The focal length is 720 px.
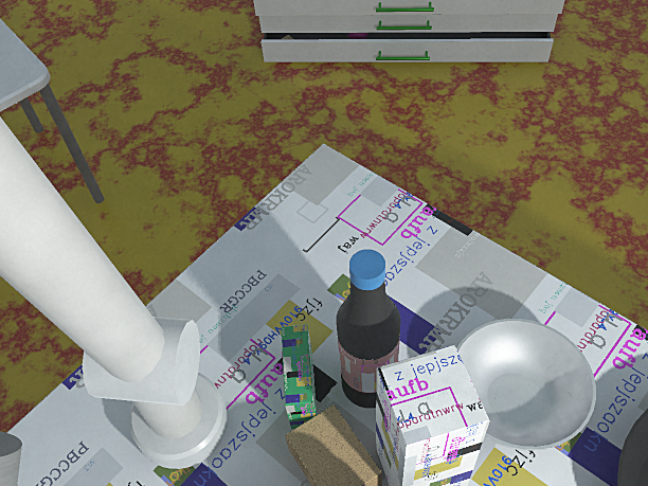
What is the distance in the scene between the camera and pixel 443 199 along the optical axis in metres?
1.946

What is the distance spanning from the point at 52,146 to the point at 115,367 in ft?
5.777

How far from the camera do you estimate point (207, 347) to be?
0.817 m

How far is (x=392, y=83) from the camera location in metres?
2.223

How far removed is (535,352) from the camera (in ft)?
2.535

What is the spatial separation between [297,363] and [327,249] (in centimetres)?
20.5

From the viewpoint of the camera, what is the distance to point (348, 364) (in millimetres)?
695

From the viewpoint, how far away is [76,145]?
6.013 ft

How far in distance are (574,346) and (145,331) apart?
438 millimetres

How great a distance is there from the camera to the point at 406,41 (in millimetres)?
2195

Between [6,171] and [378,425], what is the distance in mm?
432

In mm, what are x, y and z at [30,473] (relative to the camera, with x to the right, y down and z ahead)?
(-309, 243, 741)

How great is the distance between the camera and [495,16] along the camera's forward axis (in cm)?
212.8

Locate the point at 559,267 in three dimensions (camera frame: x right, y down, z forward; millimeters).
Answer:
(584, 61, 1801)

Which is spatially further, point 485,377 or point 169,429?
point 485,377
